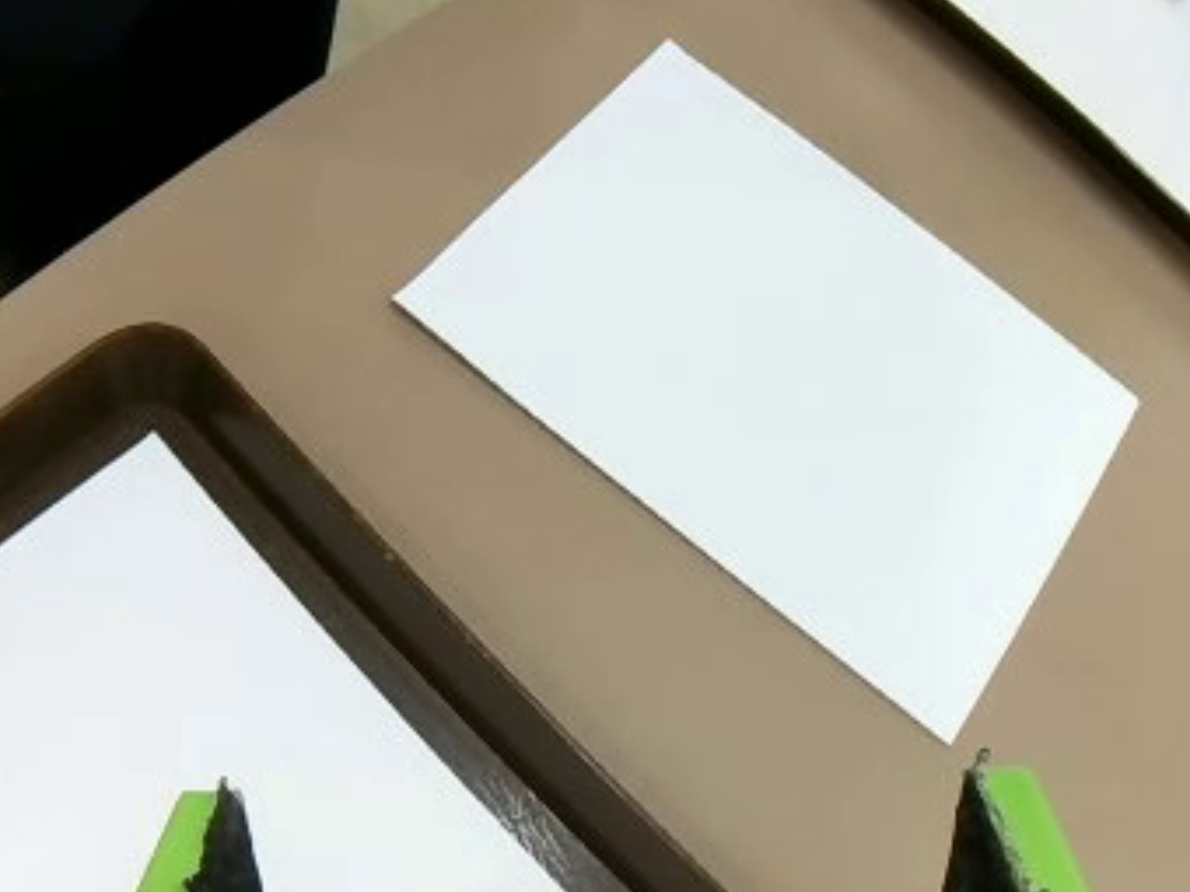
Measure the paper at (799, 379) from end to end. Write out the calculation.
Actual span ≈ 29.8 cm
Opposite edges: (532, 168), (1048, 576)
Apparent span = sqrt((1048 - 532)^2 + (576 - 168)^2) = 658 px
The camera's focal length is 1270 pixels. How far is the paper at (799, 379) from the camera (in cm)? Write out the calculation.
Depth = focal length * actual span / apparent span = 1270 * 29.8 / 658 = 57.5 cm
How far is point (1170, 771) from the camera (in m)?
0.510
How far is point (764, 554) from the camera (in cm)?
51.5
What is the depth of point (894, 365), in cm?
56.6
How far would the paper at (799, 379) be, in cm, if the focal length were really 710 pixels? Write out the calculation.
Depth = focal length * actual span / apparent span = 710 * 29.8 / 658 = 32.2 cm
